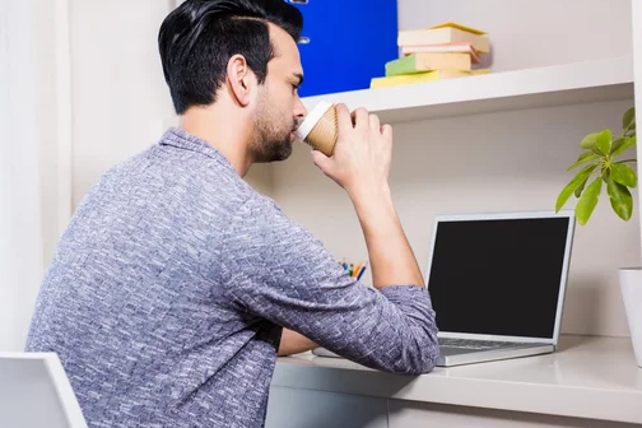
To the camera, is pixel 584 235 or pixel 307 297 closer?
pixel 307 297

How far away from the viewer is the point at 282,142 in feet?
4.59

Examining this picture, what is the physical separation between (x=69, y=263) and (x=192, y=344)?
0.19 m

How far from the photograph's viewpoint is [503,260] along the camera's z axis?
1.74 m

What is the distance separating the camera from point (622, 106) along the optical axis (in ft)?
5.84

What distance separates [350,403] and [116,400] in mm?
523

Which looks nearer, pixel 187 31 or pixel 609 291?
pixel 187 31

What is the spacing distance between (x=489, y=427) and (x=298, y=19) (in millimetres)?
738

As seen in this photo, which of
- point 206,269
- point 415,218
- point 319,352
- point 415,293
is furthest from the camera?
point 415,218

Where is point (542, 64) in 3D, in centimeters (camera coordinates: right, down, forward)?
(47, -32, 187)

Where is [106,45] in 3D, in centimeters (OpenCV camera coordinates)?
(-49, -38, 195)

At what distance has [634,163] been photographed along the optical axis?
1754 millimetres

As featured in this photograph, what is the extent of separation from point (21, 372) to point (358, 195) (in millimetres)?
664

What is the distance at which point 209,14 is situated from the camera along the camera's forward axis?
1.35 meters

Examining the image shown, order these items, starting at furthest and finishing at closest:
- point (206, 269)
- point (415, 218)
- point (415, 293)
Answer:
point (415, 218) > point (415, 293) > point (206, 269)

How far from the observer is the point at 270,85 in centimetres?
137

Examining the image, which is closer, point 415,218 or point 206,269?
point 206,269

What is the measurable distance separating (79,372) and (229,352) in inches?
7.6

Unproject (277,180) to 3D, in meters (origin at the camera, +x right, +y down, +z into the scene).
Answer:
(-0.12, -0.09, 2.28)

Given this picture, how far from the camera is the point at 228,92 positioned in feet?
4.37

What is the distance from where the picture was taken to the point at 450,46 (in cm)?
175

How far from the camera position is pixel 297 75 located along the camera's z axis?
1.43 metres

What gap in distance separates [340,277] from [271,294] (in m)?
0.10
